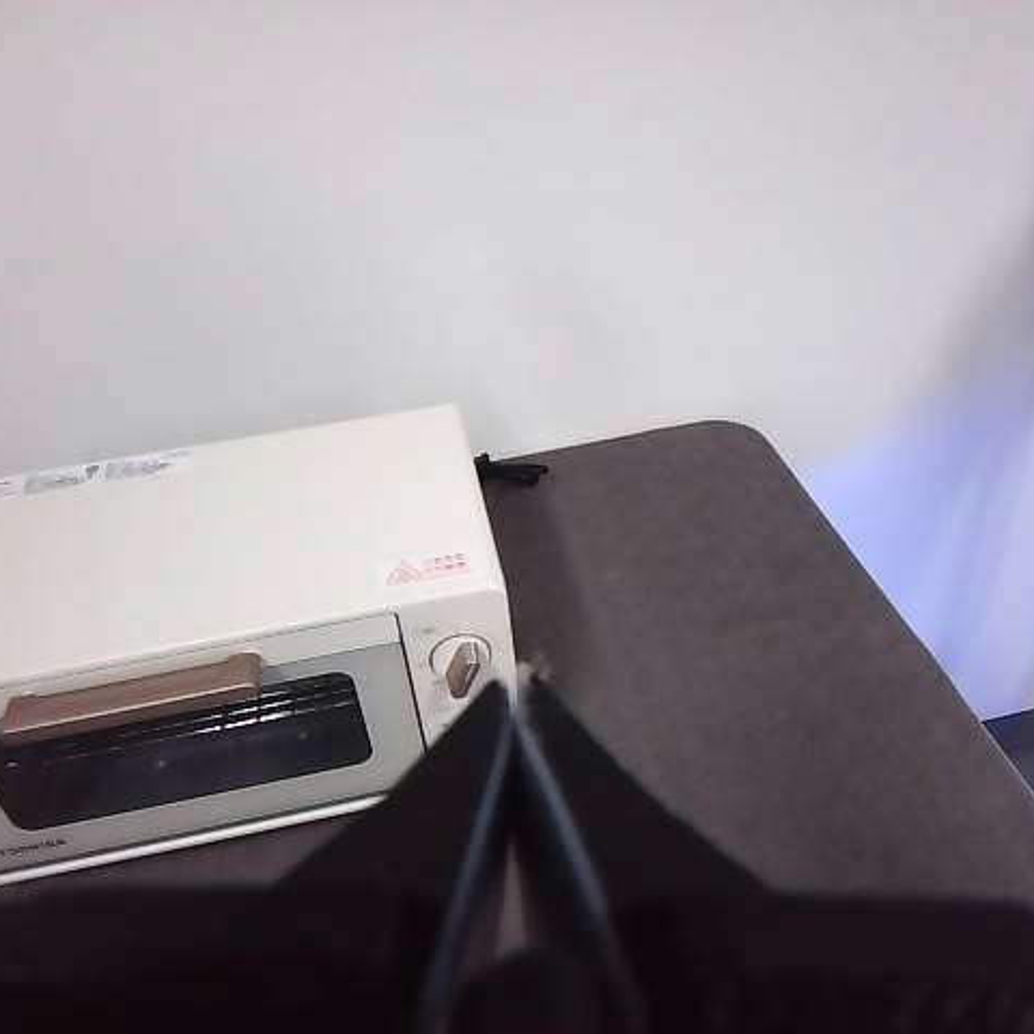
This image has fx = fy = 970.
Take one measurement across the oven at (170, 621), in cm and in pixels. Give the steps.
Real span ~ 26.6 cm
Edge pixels: (137, 455), (214, 841)
Span in the image = sqrt((214 - 137)**2 + (841 - 455)**2) = 394 px
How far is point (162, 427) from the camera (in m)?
0.901
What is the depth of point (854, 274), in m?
0.967
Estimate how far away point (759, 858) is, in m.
0.639
